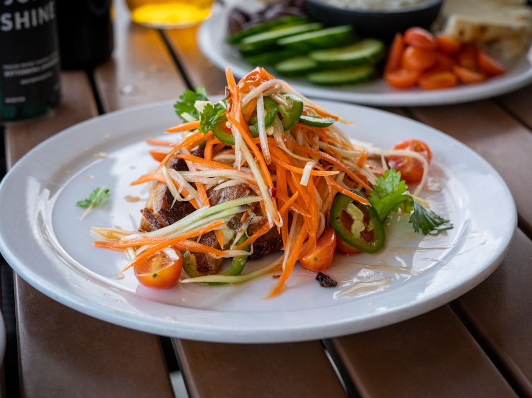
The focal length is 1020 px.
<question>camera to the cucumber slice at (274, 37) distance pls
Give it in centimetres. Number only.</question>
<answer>78.8</answer>
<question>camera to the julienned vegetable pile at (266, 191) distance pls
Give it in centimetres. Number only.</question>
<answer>52.0</answer>
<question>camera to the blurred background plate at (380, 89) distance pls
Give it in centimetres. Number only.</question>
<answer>75.8</answer>
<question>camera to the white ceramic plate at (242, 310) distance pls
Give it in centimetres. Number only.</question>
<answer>47.9</answer>
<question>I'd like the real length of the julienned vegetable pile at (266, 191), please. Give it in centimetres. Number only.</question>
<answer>18.0</answer>
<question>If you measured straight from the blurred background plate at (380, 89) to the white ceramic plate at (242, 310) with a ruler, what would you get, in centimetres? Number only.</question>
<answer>32.3</answer>
